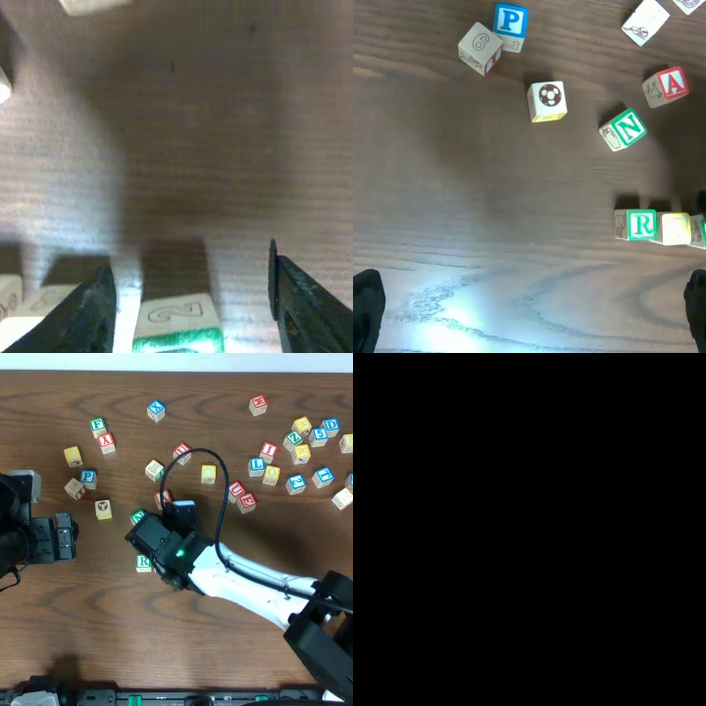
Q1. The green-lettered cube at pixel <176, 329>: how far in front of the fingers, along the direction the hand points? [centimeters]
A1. About 0.6 cm, forward only.

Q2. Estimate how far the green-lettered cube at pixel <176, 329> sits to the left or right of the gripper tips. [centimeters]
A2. For the green-lettered cube at pixel <176, 329>: 0.3 cm to the left.

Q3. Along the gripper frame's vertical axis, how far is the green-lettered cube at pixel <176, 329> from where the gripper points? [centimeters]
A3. That's 2.3 cm down, gripper frame.

